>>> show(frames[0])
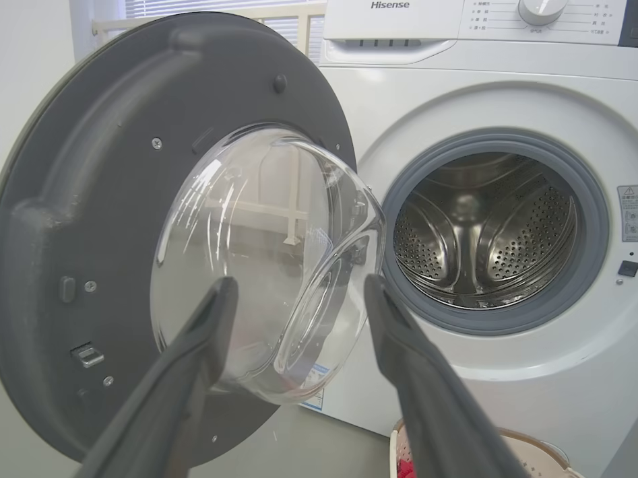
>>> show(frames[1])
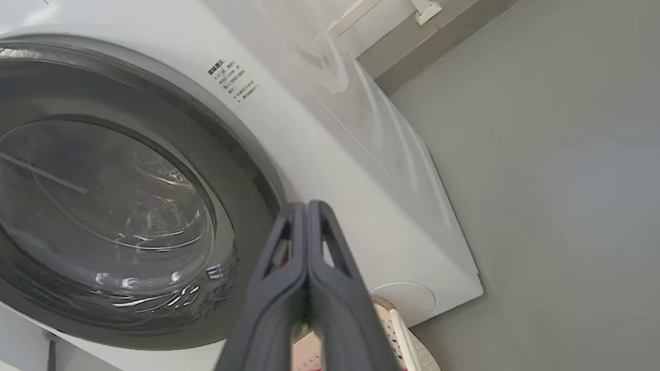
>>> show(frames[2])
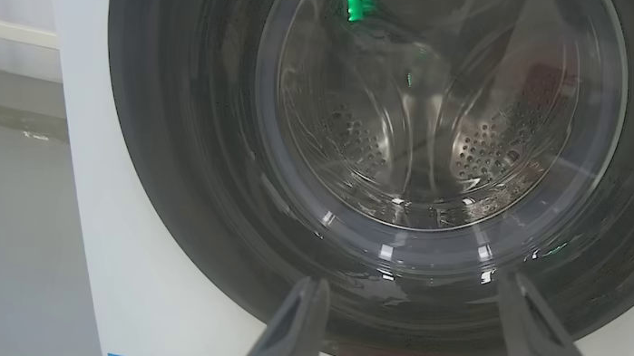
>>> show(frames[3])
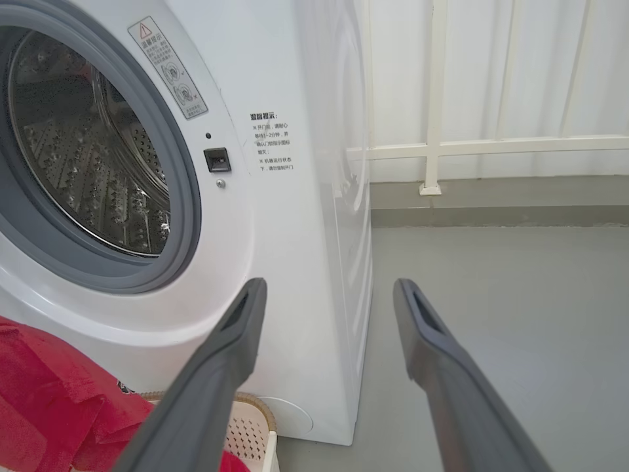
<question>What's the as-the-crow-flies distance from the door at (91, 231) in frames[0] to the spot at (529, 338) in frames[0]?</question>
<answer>62.5 cm</answer>
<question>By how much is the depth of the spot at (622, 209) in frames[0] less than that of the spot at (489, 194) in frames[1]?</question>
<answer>26.8 cm</answer>
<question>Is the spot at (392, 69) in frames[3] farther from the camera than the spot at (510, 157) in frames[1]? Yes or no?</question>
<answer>Yes</answer>
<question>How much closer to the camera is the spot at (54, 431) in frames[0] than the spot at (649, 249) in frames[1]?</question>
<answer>32.7 cm</answer>
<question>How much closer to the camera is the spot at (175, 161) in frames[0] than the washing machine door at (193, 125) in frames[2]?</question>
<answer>13.7 cm</answer>
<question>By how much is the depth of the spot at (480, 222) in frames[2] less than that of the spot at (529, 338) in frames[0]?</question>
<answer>14.7 cm</answer>
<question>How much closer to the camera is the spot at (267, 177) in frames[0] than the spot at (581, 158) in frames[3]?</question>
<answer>75.6 cm</answer>
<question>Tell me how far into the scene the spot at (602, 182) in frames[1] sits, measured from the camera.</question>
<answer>60.4 cm</answer>
